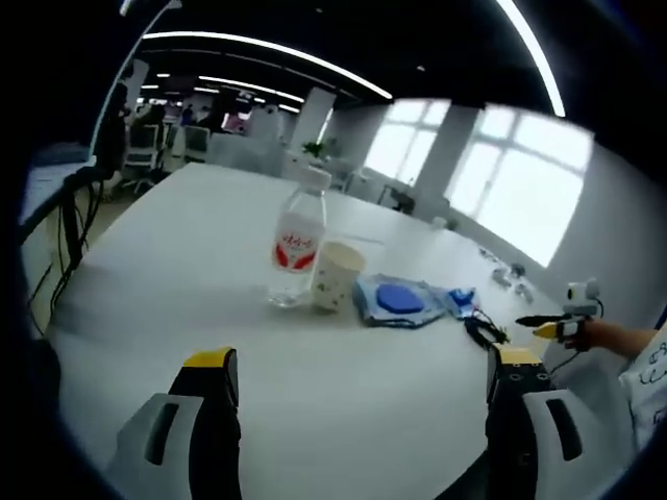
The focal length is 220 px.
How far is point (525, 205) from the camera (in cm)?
189.7
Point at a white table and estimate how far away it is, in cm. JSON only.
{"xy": [188, 271], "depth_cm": 24.6}
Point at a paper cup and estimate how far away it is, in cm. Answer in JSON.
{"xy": [336, 277], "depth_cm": 27.5}
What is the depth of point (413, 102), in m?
3.347
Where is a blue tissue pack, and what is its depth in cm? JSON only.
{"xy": [460, 299], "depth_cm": 46.0}
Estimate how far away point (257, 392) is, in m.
0.160
